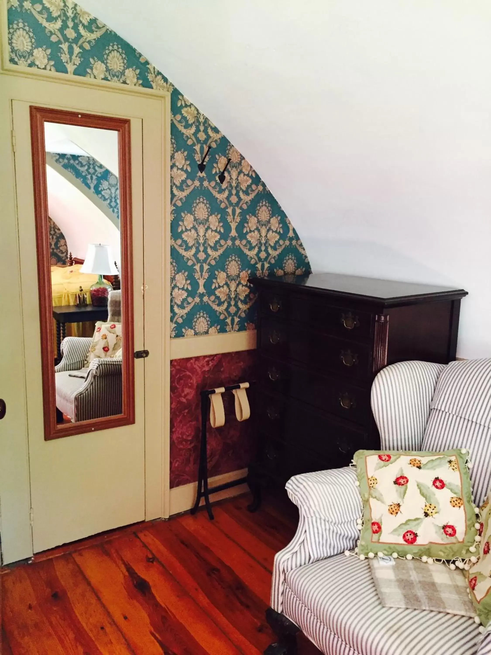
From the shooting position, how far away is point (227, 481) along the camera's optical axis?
317 centimetres

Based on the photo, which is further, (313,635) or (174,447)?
(174,447)

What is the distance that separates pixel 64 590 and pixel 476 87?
2506 millimetres

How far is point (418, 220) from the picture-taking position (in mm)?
2451

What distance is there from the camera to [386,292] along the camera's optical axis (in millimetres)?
2371

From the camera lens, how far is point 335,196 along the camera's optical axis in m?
2.71

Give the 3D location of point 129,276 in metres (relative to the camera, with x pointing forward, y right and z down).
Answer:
(2.60, -0.56, -0.24)

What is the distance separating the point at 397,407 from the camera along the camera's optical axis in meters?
2.17

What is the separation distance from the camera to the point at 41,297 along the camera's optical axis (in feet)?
7.86

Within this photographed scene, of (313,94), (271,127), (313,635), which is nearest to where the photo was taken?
(313,635)

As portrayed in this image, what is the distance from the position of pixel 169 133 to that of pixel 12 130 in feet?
2.36

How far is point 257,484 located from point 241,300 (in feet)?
3.37

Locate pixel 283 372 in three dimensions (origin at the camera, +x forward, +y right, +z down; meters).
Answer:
(2.79, 0.20, 0.23)

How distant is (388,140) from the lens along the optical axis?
2.17 meters

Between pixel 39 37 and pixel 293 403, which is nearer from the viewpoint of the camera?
pixel 39 37

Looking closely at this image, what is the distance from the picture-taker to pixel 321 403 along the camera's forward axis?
8.45 ft

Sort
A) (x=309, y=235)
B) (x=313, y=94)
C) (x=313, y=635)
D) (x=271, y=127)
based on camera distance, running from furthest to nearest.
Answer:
(x=309, y=235) > (x=271, y=127) > (x=313, y=94) > (x=313, y=635)

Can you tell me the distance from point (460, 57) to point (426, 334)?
1.16 meters

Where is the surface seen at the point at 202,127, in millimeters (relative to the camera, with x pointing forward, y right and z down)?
(2736, -219, -1010)

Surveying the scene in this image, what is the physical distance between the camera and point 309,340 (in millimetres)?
2611

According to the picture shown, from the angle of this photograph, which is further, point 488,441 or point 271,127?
point 271,127

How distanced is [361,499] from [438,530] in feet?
0.91

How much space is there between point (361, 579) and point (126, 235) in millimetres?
1759
